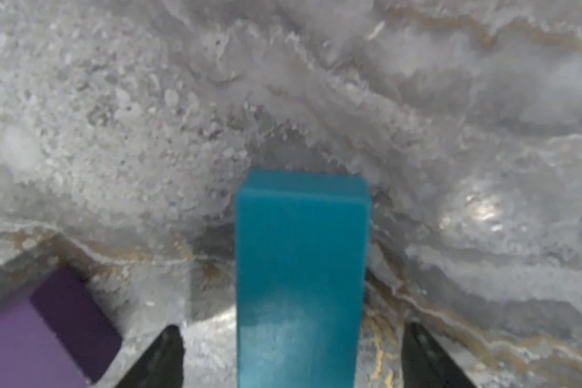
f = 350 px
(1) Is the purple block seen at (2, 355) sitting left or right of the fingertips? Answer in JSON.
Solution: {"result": "left"}
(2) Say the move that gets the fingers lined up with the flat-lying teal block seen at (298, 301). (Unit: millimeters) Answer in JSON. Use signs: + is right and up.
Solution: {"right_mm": 0, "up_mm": 21}
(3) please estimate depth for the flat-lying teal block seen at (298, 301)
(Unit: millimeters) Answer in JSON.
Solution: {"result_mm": 81}
